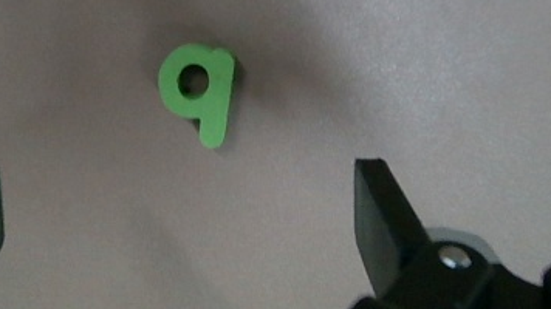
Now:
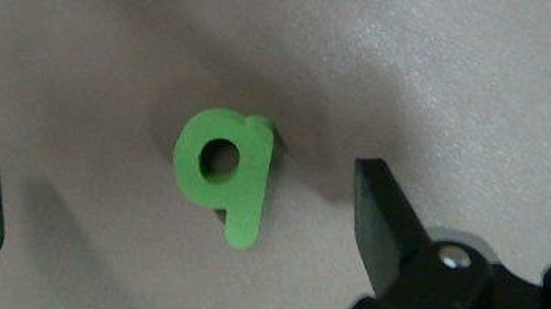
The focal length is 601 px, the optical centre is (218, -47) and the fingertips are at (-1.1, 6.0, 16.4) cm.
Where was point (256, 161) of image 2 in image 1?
[221, 82]
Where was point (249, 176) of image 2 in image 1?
[217, 93]
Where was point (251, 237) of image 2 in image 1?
[219, 140]
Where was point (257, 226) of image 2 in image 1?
[224, 131]
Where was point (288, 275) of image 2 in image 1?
[250, 170]
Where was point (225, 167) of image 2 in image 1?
[198, 86]
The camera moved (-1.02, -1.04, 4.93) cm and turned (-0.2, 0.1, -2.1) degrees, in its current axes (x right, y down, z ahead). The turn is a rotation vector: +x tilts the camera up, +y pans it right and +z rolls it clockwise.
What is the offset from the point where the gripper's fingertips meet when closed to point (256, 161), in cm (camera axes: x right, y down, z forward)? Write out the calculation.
Same point in image 1: (221, 82)
Lens distortion: small
Corrected for the turn = (221, 82) rotated by (0.2, -0.1, 2.1) degrees = (215, 80)
Parallax in y = 80 − 161 = -81 px
Pixels from centre = 80 − (-47) = 127 px
Depth = (focal length × move down − pixels from centre × move ahead) / parallax = (601 × (-1.04) − 127 × 4.93) / (-81) = (-625.04 − 626.11) / (-81) = -1251.15 / (-81) = 15.4 cm
Right of the camera = (x − centre x) × depth / focal length = (256 − 218) × 15.4 / 601 = 1.0 cm
Down from the camera = (y − centre y) × depth / focal length = (161 − (-47)) × 15.4 / 601 = 5.3 cm
Offset = (right, down, depth) − fingertips = (1.0, 5.3, 15.4) − (-1.1, 6.0, 16.4) = (2.1, -0.7, -1.0) cm
If I closed now, would that point be between the fingertips? maybe
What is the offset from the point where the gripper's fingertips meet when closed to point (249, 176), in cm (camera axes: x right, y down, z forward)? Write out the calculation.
Same point in image 1: (217, 93)
Lens distortion: small
Corrected for the turn = (217, 93) rotated by (0.2, -0.1, 2.1) degrees = (211, 91)
Parallax in y = 91 − 176 = -85 px
Pixels from centre = 91 − (-47) = 138 px
Depth = (focal length × move down − pixels from centre × move ahead) / parallax = (601 × (-1.04) − 138 × 4.93) / (-85) = (-625.04 − 680.34) / (-85) = -1305.38 / (-85) = 15.4 cm
Right of the camera = (x − centre x) × depth / focal length = (249 − 218) × 15.4 / 601 = 0.8 cm
Down from the camera = (y − centre y) × depth / focal length = (176 − (-47)) × 15.4 / 601 = 5.7 cm
Offset = (right, down, depth) − fingertips = (0.8, 5.7, 15.4) − (-1.1, 6.0, 16.4) = (1.9, -0.3, -1.0) cm
If I closed now, would that point be between the fingertips? yes
